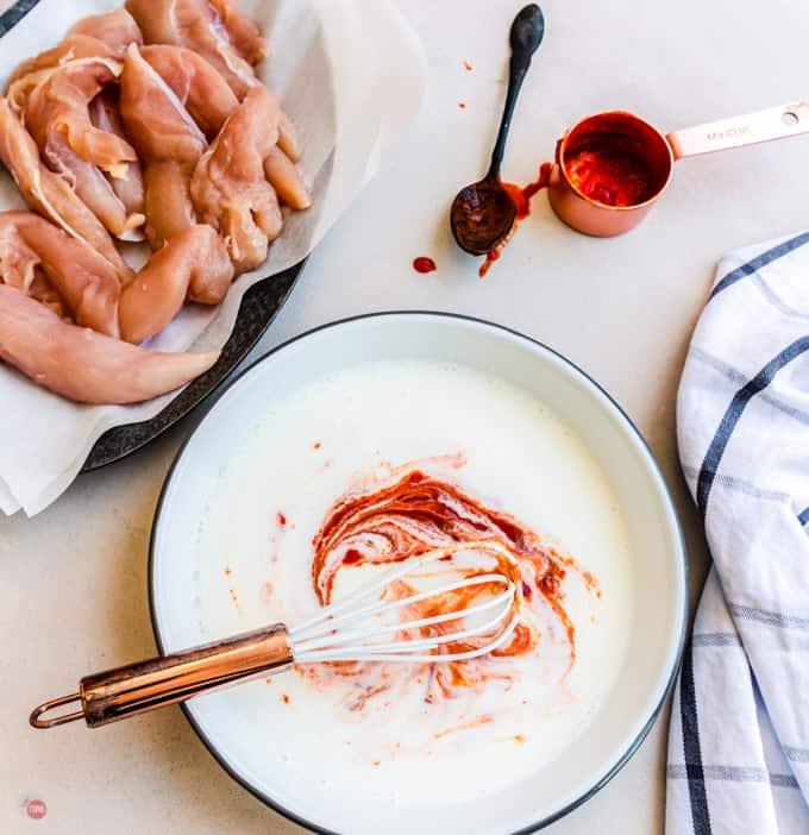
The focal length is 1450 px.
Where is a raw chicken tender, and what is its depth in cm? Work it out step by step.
Location: (161, 148)
Edge pixels: (135, 45), (177, 231)
Size in pixels = sqrt((177 - 135)**2 + (231 - 45)**2) = 191 px
Real size ~ 9.7 cm
Distance = focal length * real size / size in pixels = 1450 * 9.7 / 191 = 73.6 cm
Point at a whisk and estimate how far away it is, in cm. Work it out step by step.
Location: (300, 646)
Edge pixels: (32, 714), (518, 592)
Size in pixels = sqrt((518 - 32)**2 + (714 - 592)**2) = 501 px
Real size ~ 21.4 cm
Distance = focal length * real size / size in pixels = 1450 * 21.4 / 501 = 61.9 cm
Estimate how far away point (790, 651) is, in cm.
69.0
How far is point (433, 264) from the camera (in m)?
0.780
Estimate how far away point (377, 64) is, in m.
0.758
